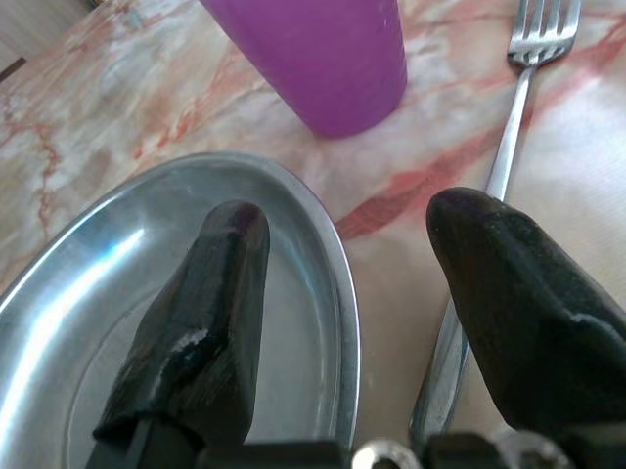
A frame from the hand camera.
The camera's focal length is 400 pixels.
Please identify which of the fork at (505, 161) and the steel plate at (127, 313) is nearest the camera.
It looks like the fork is nearer.
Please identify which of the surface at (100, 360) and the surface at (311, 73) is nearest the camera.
It looks like the surface at (311, 73) is nearer.
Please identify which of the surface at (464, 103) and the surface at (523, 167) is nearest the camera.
It looks like the surface at (523, 167) is nearer.
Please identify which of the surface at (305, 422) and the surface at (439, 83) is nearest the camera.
It looks like the surface at (305, 422) is nearer.
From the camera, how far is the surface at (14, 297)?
That's 18.3 cm.
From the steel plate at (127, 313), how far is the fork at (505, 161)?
It comes to 17.3 cm.
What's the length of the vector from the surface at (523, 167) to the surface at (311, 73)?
Close to 8.3 cm.
